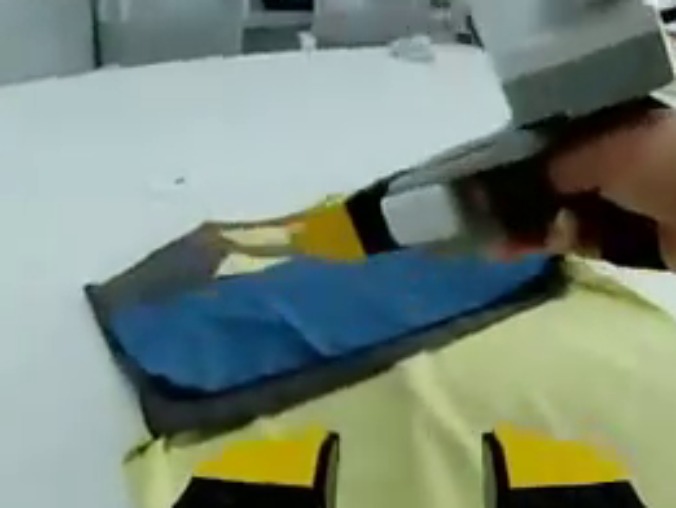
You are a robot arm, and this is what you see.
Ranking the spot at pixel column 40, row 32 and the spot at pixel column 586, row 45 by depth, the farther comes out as the spot at pixel column 40, row 32.
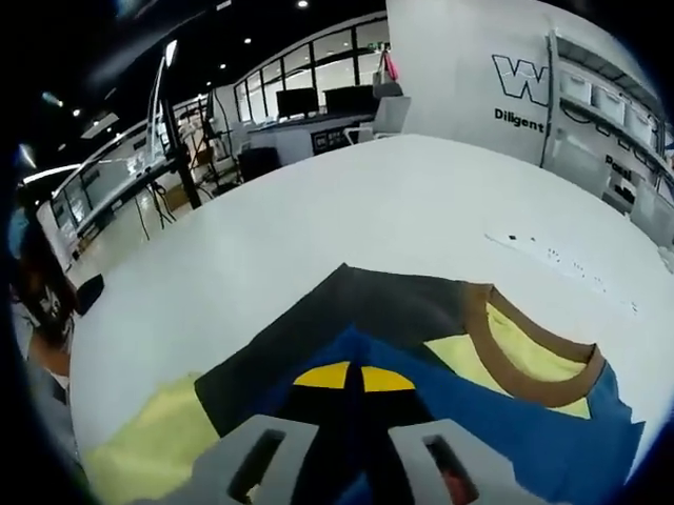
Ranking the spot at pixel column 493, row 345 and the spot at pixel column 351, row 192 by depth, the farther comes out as the spot at pixel column 351, row 192.
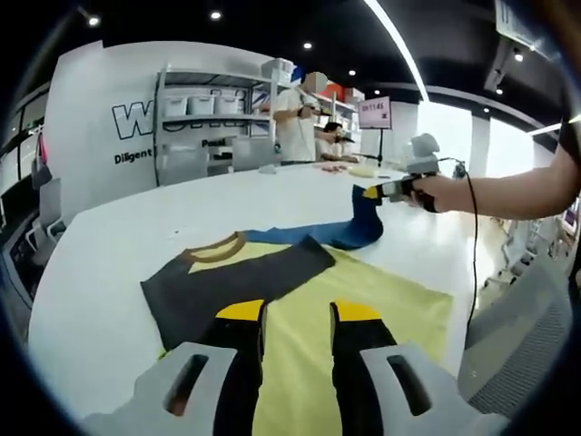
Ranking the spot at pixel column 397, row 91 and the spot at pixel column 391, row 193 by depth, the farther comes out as the spot at pixel column 397, row 91.
